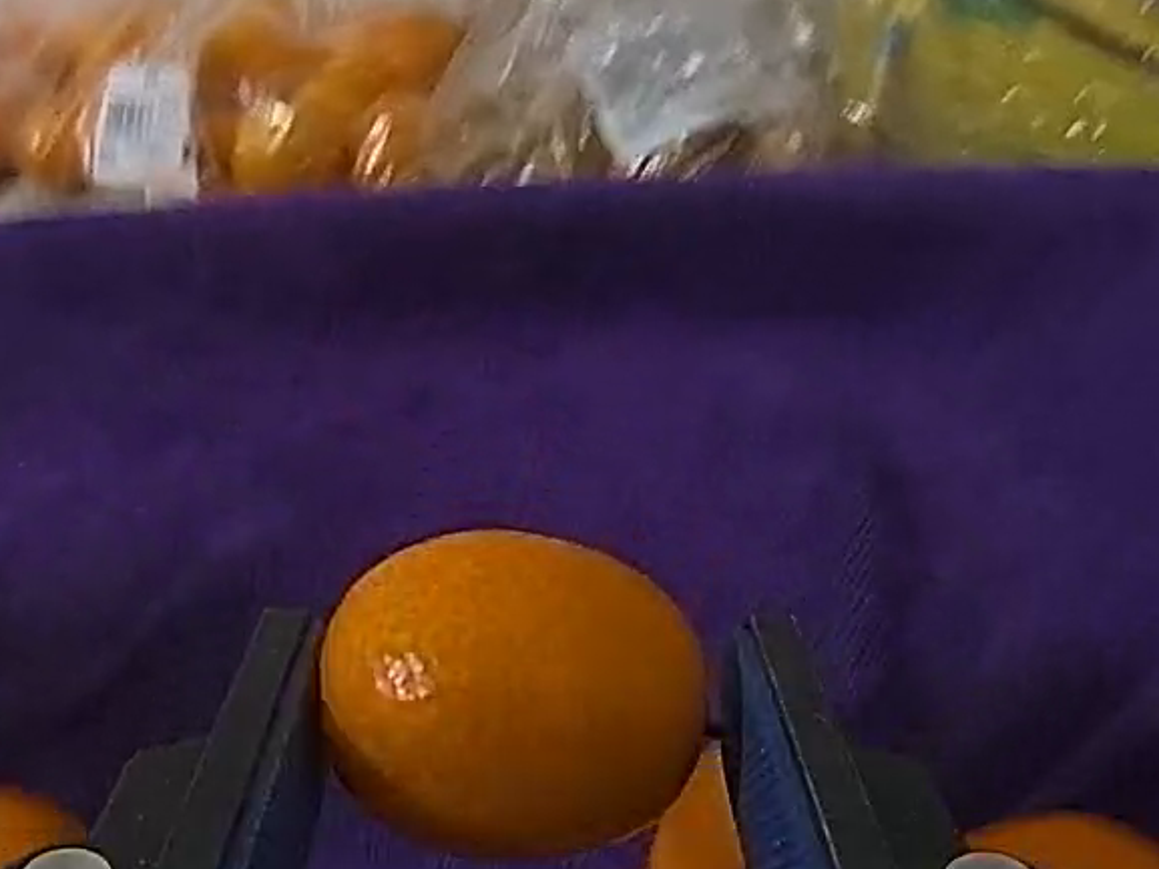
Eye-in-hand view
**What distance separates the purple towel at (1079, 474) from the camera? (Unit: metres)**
0.208 metres.

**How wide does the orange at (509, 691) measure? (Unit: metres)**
0.034 metres.

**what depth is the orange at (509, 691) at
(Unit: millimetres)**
101 millimetres.

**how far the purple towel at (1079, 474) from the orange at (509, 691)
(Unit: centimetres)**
14.8 centimetres.

